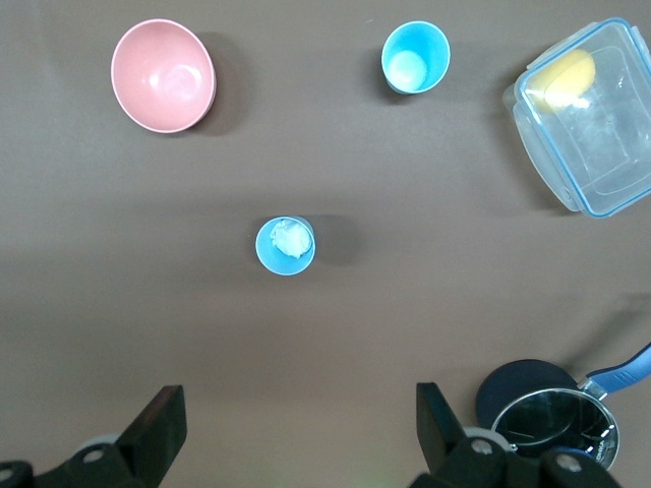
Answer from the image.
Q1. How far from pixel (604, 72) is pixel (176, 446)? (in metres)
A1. 0.563m.

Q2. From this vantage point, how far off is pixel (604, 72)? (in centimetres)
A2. 45.5cm.

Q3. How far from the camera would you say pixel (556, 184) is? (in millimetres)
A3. 482mm.

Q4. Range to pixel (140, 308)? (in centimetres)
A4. 62.5cm.

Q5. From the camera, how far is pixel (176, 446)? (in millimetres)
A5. 142mm.

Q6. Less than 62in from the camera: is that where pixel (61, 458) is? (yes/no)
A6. Yes.

